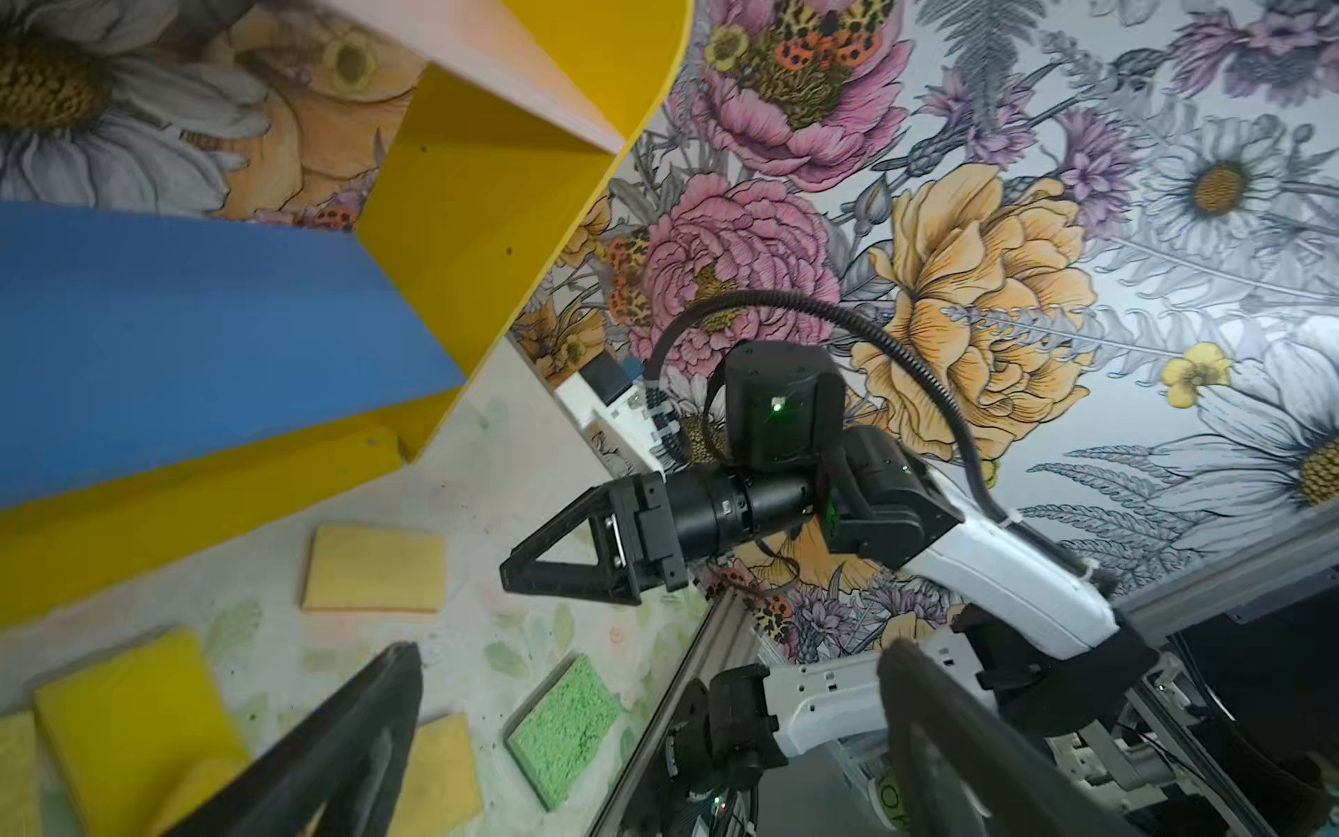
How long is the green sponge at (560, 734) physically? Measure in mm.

around 112mm

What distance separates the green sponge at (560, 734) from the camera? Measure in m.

About 0.452m from the camera.

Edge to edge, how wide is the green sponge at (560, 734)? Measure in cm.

About 7.6cm across.

